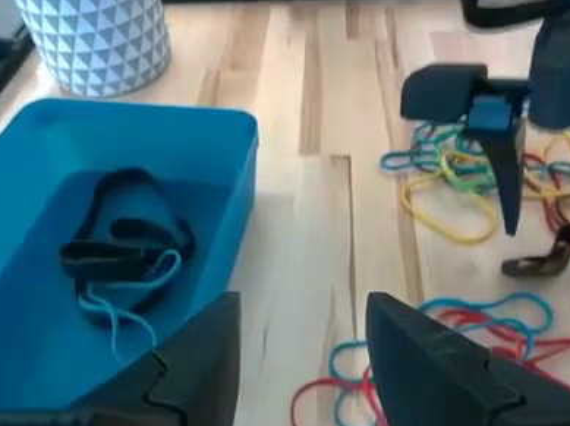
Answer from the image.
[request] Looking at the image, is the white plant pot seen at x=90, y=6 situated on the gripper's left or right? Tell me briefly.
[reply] Left, I think.
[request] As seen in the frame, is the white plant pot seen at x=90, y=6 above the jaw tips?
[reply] Yes.
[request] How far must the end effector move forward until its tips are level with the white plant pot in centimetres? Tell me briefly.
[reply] 34.7 cm ahead.
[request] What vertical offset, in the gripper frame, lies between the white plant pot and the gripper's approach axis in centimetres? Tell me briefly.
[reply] Should be 9.8 cm up.
